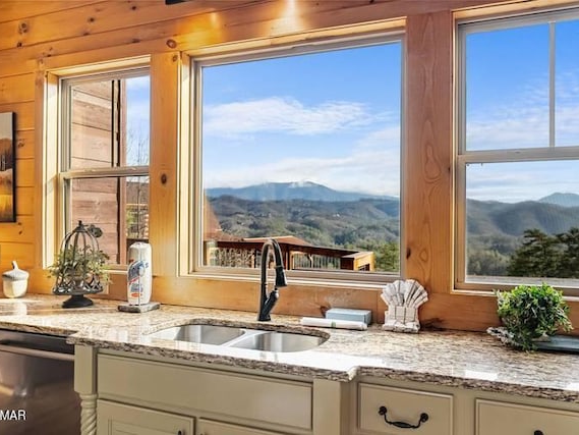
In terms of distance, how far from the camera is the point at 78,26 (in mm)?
2815

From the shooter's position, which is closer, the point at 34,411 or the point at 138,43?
the point at 34,411

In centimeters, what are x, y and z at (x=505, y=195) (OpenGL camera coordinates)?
(91, 9, -198)

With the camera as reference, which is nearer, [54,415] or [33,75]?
[54,415]

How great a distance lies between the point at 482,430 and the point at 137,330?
133 centimetres

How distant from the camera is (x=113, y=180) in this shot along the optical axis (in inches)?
112

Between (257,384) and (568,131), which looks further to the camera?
(568,131)

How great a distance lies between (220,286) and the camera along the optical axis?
241 cm

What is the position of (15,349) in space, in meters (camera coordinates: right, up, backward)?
(-1.21, -0.59, -2.13)

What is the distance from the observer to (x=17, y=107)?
300cm

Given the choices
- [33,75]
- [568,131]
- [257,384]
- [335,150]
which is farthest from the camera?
[33,75]

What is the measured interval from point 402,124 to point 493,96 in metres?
0.40

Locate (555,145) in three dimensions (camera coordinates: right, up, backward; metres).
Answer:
(1.08, 0.29, -1.89)

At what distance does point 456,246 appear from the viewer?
2.02m

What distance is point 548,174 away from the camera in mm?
1906

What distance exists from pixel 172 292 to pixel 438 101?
1.62 metres

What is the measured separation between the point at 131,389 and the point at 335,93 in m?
1.58

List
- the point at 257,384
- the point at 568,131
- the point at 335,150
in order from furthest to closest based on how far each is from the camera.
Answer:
the point at 335,150, the point at 568,131, the point at 257,384

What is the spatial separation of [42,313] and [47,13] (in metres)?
1.82

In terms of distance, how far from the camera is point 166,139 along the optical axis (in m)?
2.53

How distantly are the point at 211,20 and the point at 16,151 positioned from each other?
1524 mm

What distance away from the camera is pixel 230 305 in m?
2.38

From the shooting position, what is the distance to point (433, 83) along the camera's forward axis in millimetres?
1989
